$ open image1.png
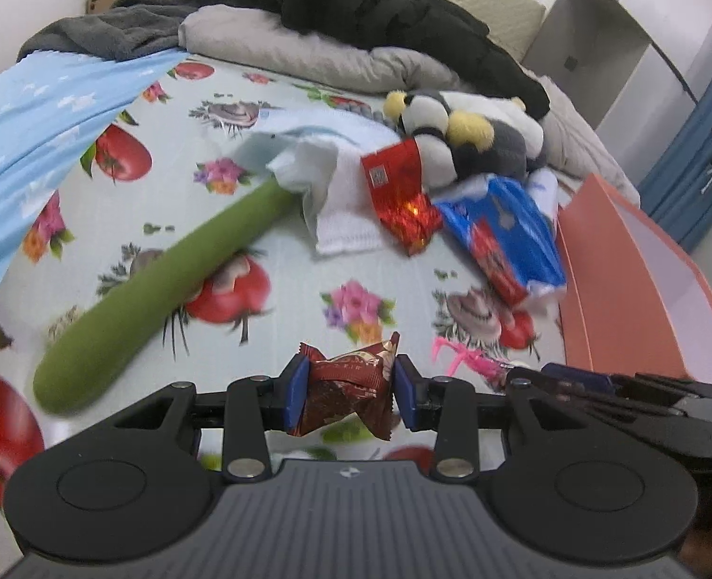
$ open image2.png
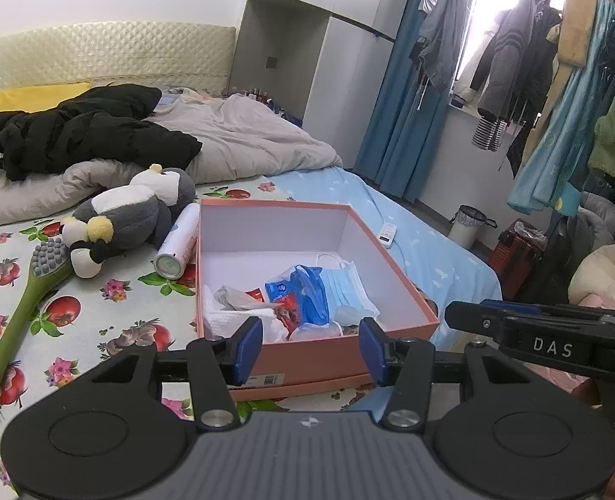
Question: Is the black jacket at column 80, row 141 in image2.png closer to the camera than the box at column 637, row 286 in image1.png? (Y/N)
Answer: N.

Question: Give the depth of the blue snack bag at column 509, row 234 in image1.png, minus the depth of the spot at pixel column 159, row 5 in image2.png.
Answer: -40.4 inches.

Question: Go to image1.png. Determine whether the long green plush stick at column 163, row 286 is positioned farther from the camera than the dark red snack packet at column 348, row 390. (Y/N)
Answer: Y.

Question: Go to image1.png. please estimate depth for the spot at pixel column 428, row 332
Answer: 10.6 inches.

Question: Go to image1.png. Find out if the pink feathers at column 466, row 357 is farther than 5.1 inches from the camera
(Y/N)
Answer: Y.

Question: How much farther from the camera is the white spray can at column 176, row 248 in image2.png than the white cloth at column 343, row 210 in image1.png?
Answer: 9.3 inches.

